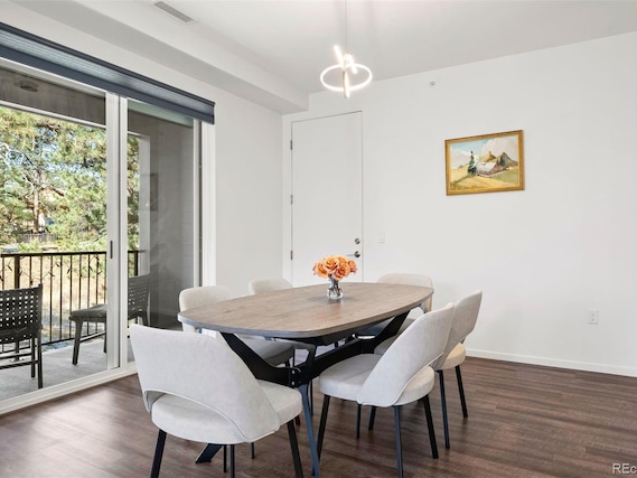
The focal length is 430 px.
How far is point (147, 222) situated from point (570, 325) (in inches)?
147

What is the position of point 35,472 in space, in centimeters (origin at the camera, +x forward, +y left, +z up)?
(208, 134, -110)

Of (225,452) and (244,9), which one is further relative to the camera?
(244,9)

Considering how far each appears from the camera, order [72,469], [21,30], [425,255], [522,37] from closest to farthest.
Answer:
1. [72,469]
2. [21,30]
3. [522,37]
4. [425,255]

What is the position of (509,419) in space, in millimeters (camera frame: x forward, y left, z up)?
(2603, -1157, -1088)

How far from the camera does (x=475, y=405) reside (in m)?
2.83

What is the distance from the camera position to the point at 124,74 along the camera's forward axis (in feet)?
11.0

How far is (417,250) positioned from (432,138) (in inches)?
44.0

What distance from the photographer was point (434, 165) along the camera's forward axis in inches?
168

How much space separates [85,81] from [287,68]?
5.94 ft

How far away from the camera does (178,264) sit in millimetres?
4120

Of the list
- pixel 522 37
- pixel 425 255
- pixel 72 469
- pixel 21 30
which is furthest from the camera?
pixel 425 255

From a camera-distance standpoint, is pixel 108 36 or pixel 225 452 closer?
pixel 225 452

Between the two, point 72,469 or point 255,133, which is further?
point 255,133

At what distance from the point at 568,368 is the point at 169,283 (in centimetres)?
358

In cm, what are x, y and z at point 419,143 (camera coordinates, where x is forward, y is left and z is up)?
(434, -101, 95)

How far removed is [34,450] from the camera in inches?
90.3

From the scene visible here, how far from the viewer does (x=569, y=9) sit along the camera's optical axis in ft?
10.1

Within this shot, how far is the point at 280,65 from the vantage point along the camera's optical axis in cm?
414

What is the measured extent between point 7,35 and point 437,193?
3532 millimetres

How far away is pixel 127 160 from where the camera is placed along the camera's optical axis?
11.8 feet

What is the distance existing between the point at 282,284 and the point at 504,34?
269 centimetres

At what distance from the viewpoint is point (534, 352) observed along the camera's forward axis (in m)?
3.80
